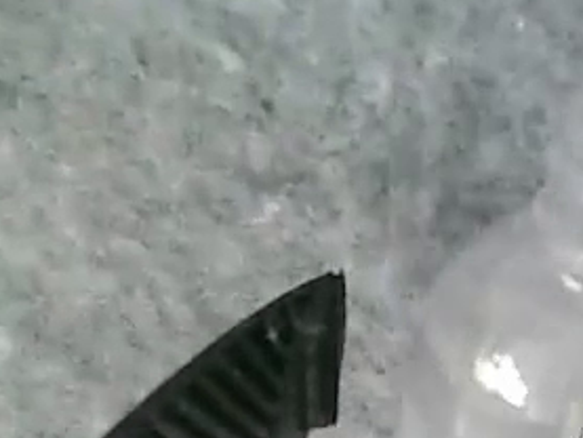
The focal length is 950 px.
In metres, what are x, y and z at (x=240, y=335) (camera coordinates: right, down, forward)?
(-0.006, 0.014, 0.117)

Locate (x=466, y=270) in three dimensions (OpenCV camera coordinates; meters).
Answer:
(0.024, 0.007, 0.129)

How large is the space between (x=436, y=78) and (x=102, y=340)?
0.237 ft

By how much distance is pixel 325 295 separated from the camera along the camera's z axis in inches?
4.94

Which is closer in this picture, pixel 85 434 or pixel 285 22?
pixel 285 22

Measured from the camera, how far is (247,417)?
0.348 feet

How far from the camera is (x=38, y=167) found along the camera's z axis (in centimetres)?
14.2

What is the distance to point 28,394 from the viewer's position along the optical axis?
6.66 inches

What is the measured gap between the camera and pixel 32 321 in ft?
0.52

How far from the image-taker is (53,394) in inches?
6.60

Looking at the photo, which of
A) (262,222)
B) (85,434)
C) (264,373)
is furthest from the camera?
(85,434)

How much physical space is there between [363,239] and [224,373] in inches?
1.22

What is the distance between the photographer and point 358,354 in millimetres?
145

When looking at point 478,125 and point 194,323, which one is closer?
point 478,125

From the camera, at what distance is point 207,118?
0.13 meters

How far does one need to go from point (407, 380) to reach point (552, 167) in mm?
44

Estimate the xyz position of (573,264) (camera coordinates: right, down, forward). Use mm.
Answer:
(33, 5, 108)

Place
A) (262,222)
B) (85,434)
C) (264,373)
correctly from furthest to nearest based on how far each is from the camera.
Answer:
(85,434) > (262,222) > (264,373)

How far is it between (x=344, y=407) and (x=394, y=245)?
0.107ft

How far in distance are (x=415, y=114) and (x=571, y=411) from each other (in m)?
0.04

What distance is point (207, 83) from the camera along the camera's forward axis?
0.13 meters

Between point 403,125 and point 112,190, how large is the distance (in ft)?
0.14

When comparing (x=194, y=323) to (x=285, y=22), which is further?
(x=194, y=323)
